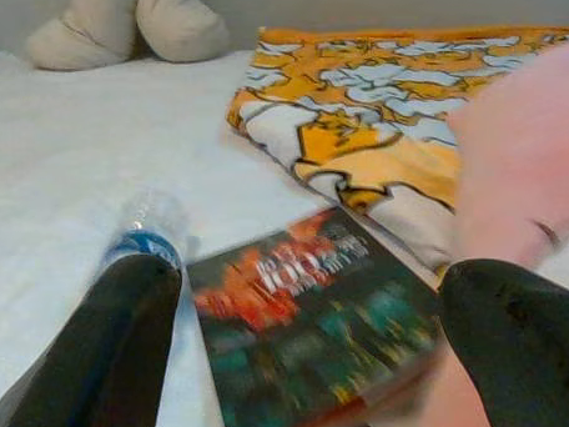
Q1. How far is the book at [306, 330] from where the picture was taken? Round it.
A1. 31 centimeters

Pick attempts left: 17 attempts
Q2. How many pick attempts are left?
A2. There are 17 pick attempts left.

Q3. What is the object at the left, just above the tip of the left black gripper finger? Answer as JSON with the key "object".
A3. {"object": "plastic bottle"}

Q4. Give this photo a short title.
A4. Gripper's view of a bed

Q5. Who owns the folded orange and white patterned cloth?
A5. The photo can't show who owns the cloth, so I can't tell.

